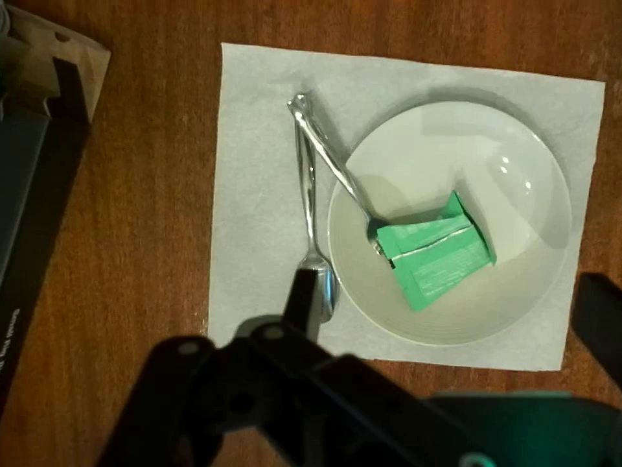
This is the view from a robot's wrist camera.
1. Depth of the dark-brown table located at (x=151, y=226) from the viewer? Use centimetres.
46.0 cm.
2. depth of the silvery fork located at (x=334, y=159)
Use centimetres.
41.9 cm.
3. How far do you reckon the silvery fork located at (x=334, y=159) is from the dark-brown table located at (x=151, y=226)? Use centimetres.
18.3 cm.
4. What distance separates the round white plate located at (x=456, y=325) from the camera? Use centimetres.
43.7 cm.
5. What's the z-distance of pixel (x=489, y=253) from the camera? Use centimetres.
42.5 cm.
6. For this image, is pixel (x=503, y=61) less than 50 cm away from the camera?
Yes.
